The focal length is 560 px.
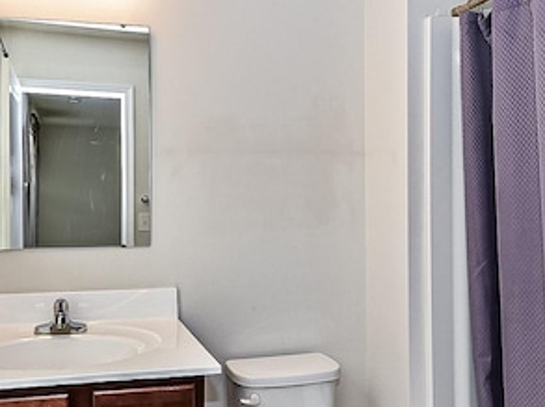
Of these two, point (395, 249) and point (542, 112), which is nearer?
point (542, 112)

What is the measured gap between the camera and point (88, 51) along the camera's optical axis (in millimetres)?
1824

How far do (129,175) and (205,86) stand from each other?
42 centimetres

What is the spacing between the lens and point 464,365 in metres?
1.95

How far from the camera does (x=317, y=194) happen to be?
2.14 m

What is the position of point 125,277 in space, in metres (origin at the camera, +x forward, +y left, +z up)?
(1.88, 0.51, -0.25)

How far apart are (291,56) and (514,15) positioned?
0.71 m

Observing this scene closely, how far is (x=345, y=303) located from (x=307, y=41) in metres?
0.98

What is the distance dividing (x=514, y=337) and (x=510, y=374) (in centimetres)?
11

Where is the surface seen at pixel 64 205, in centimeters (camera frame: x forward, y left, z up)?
(181, 70, -1)

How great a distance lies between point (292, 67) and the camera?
82.9 inches

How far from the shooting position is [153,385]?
4.56 ft

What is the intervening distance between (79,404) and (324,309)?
105cm

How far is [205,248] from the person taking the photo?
1983 mm

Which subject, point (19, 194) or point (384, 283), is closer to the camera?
point (19, 194)

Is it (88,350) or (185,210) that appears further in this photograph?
(185,210)

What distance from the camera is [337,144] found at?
7.12ft

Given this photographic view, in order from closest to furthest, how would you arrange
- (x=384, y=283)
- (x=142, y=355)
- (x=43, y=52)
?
(x=142, y=355)
(x=43, y=52)
(x=384, y=283)

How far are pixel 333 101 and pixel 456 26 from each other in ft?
1.53

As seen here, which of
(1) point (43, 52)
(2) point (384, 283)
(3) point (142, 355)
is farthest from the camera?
(2) point (384, 283)

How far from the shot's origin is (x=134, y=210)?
1.89 m

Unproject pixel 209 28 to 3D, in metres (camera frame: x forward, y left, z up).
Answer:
(1.99, 0.24, 0.62)

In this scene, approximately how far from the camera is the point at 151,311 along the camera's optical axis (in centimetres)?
187
